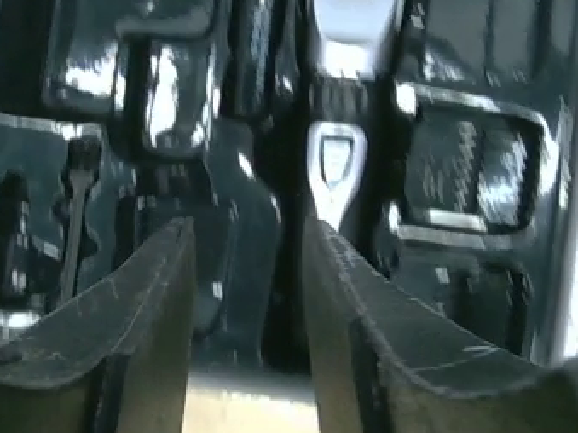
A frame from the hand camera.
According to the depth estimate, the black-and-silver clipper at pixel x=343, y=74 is 28.1 cm from the camera.
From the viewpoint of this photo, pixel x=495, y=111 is 27.8 cm away.
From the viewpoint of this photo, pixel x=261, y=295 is 28.8 cm away.
